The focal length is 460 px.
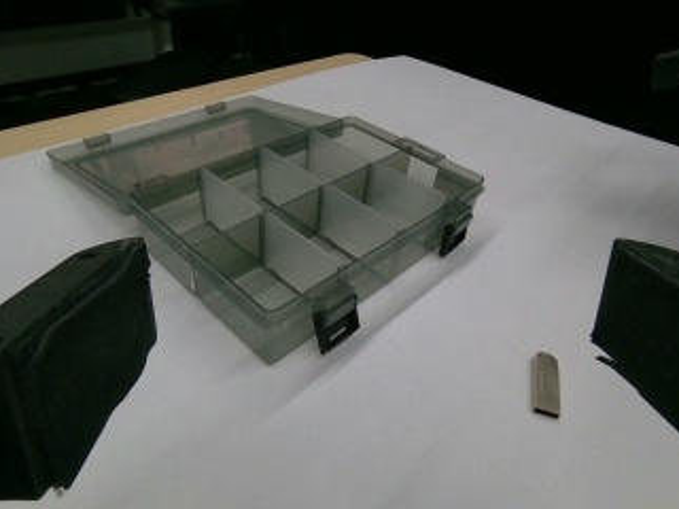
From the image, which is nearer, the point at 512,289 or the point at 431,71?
the point at 512,289

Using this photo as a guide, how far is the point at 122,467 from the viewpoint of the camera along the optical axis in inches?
7.22

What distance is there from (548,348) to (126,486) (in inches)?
8.62

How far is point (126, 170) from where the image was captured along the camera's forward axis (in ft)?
1.161

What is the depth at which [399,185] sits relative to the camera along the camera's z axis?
31.3cm

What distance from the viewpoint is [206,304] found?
0.834ft

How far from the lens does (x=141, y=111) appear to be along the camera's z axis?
0.489 metres

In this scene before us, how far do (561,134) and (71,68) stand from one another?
5.161ft

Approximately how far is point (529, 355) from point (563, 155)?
0.982ft

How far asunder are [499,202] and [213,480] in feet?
0.991

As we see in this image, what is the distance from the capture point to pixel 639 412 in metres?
0.230

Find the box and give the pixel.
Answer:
(310, 232)

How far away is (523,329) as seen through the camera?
0.267m

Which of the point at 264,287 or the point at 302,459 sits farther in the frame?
the point at 264,287

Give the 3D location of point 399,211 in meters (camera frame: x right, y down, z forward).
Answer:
(0.042, -0.031, 0.322)

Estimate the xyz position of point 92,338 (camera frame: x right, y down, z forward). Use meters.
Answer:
(-0.037, 0.013, 0.069)

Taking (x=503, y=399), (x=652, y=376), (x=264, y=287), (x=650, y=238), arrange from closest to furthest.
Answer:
(x=652, y=376) → (x=503, y=399) → (x=264, y=287) → (x=650, y=238)

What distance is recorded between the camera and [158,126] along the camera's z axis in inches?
16.10
